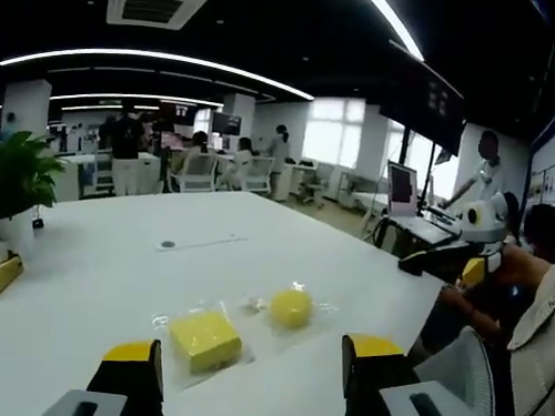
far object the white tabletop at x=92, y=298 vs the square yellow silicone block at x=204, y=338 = The white tabletop
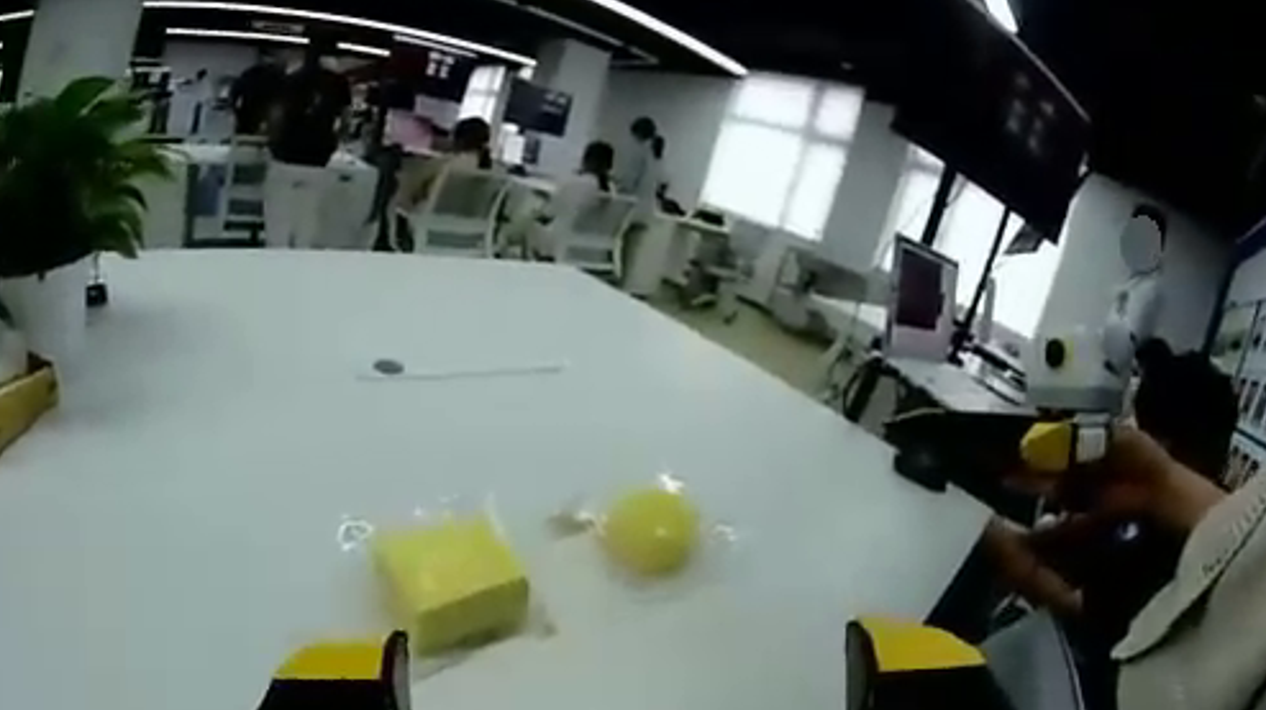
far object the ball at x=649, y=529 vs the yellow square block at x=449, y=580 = The ball
